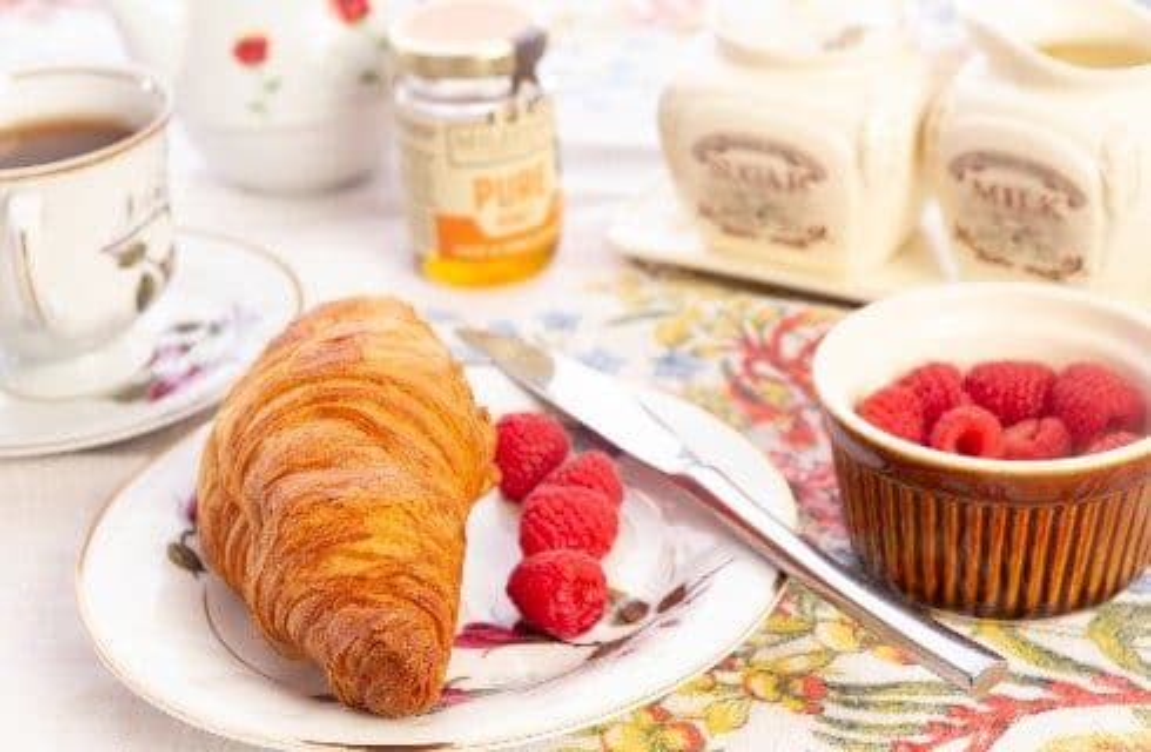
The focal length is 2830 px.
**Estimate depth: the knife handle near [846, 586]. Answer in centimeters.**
about 76.5 cm

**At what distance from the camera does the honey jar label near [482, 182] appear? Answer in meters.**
about 0.953 m

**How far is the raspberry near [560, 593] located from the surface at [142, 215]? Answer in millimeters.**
about 221 mm

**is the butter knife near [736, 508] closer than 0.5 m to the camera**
no

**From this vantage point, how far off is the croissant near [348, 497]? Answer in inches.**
about 29.0 in

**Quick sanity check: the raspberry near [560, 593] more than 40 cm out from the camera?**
yes

